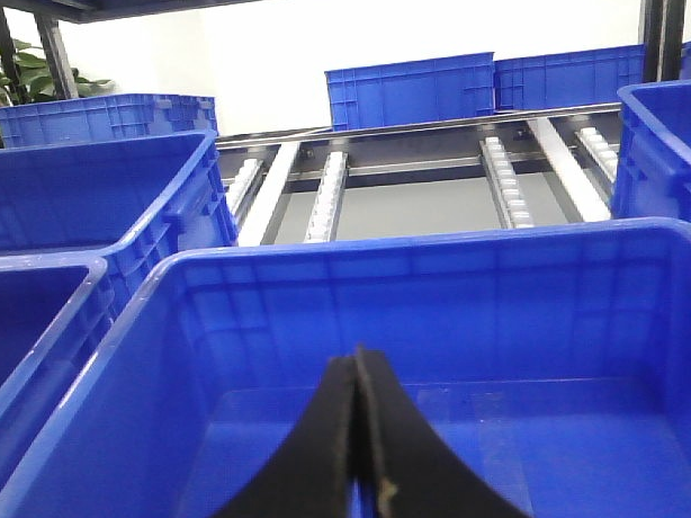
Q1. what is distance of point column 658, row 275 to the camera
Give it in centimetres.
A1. Around 44.6 cm.

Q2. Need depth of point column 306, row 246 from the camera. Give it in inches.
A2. That's 18.5 in.

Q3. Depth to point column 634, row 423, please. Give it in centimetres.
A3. Roughly 46.9 cm from the viewpoint.

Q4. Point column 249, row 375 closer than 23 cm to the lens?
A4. no

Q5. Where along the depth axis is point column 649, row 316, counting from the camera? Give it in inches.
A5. Looks like 18.4 in.

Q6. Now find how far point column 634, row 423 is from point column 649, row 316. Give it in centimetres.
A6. About 9.0 cm apart.

